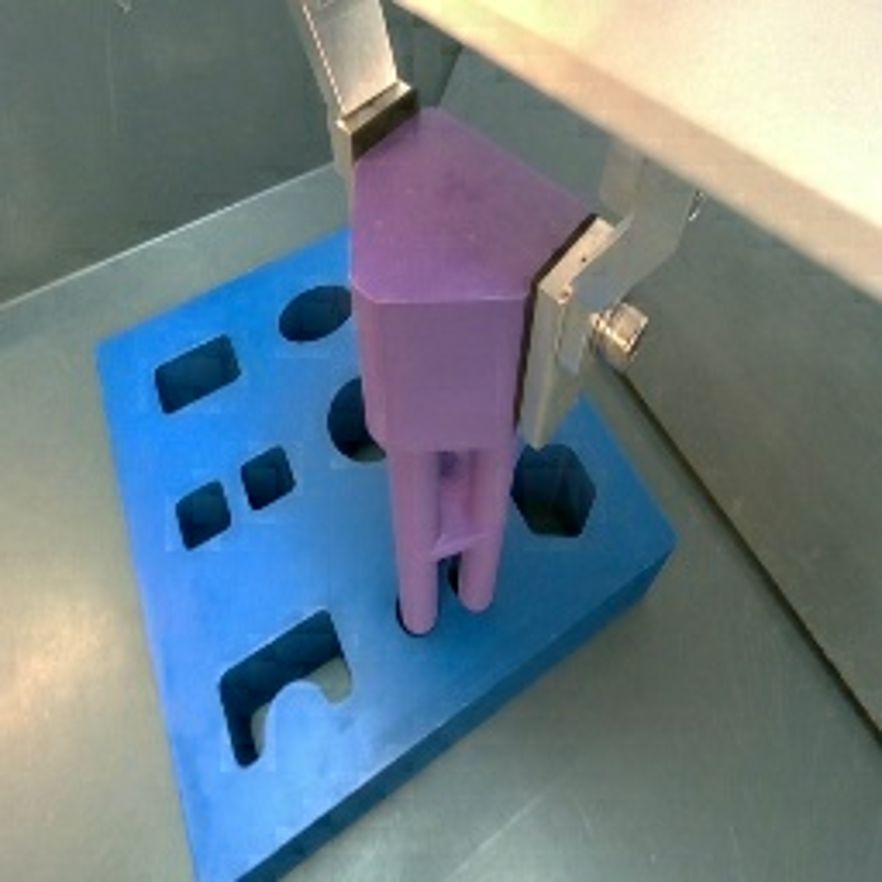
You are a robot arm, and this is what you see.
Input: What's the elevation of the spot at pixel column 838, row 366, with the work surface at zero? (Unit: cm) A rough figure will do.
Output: approximately 7 centimetres
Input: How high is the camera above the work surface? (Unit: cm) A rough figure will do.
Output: approximately 27 centimetres
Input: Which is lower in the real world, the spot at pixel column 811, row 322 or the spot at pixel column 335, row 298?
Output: the spot at pixel column 335, row 298
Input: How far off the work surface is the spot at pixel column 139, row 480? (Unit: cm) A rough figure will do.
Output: approximately 5 centimetres
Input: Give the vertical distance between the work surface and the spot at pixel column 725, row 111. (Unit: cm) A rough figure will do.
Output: approximately 24 centimetres
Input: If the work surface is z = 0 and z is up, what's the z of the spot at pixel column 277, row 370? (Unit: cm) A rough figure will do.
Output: approximately 5 centimetres
